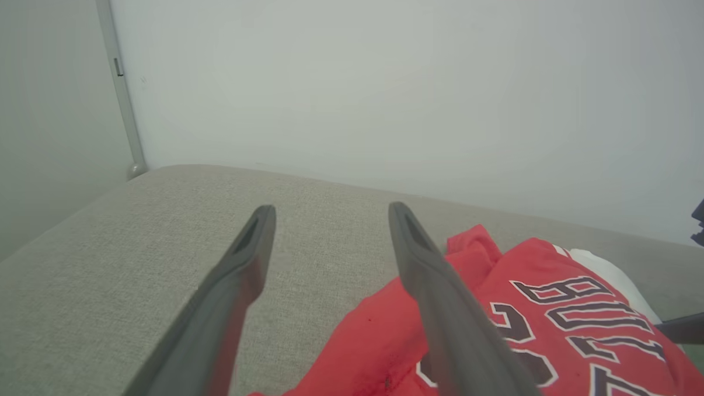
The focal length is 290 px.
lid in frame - no
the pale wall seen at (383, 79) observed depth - 52.0 cm
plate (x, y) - plate not found
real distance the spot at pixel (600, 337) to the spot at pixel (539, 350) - 4.1 cm
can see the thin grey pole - yes
